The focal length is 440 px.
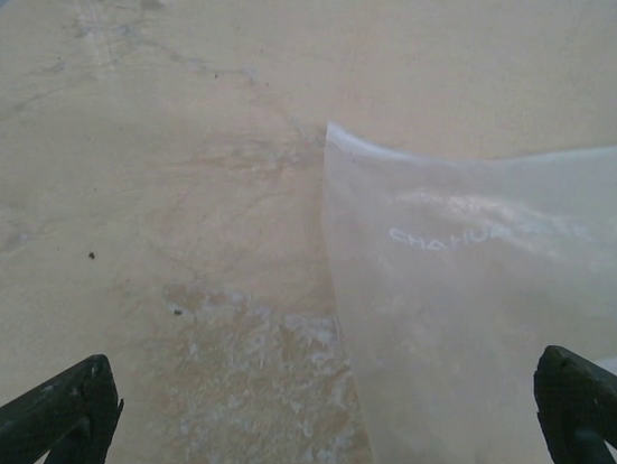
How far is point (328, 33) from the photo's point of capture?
0.287 meters

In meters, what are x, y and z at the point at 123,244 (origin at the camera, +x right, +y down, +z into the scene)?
(-0.080, 0.006, 0.191)

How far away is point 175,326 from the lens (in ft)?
0.565

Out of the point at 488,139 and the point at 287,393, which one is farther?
the point at 488,139

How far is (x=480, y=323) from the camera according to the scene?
17.9cm

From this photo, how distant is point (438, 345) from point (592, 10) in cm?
31.2

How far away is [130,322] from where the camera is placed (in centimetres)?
17.2

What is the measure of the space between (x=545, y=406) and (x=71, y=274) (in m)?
0.175

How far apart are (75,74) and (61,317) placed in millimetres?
151

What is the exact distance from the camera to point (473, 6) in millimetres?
317

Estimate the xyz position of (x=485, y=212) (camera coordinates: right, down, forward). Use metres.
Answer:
(0.087, -0.010, 0.211)

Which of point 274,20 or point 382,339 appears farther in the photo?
point 274,20

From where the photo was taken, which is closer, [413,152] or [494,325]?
[494,325]

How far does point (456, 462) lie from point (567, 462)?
7.7 cm

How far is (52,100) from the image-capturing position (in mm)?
237

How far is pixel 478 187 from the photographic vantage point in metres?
0.219

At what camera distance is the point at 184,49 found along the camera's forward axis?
268mm

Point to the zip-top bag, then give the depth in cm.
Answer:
(501, 326), 17.9 cm
